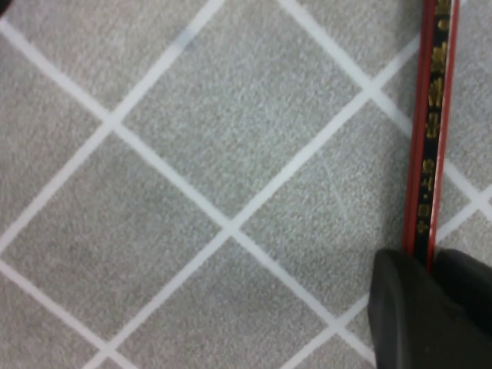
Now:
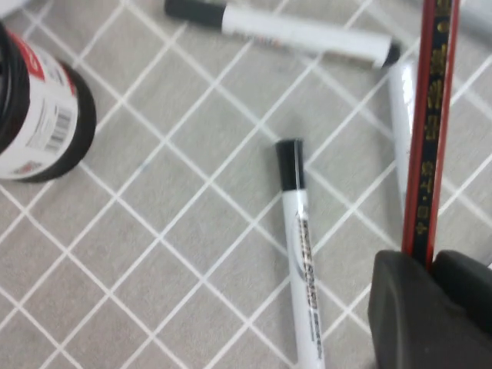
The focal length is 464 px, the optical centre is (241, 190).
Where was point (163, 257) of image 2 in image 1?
[239, 274]
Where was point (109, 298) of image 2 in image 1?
[107, 363]
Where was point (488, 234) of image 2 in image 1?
out of view
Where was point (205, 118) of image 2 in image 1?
out of view
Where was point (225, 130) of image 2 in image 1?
out of view
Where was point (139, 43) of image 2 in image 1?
out of view
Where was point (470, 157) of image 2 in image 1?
out of view
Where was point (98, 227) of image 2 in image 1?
[68, 199]
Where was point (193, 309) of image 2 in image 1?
out of view
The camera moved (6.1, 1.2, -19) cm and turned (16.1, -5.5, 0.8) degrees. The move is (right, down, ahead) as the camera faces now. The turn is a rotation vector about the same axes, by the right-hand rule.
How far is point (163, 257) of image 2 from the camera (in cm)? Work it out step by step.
Match in image 1: (239, 274)
Lens distortion: small
With the camera's turn undone = (239, 274) rotated by (-16.1, 5.5, -0.8) degrees = (288, 420)
Shift in y = 420 - 257 = 163 px
Pixels from centre = 420 - 190 = 230 px
Depth = (focal length * move down - pixels from centre * move ahead) / shift = (464 * 1.2 - 230 * (-19)) / 163 = (556.8 - (-4370)) / 163 = 4926.8 / 163 = 30.2 cm
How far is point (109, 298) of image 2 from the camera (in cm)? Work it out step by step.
Match in image 1: (107, 363)
Lens distortion: small
With the camera's turn undone = (107, 363) rotated by (-16.1, 5.5, -0.8) degrees = (140, 529)
Shift in y = 529 - 298 = 231 px
Pixels from centre = 529 - 190 = 339 px
Depth = (focal length * move down - pixels from centre * move ahead) / shift = (464 * 1.2 - 339 * (-19)) / 231 = (556.8 - (-6441)) / 231 = 6997.8 / 231 = 30.3 cm
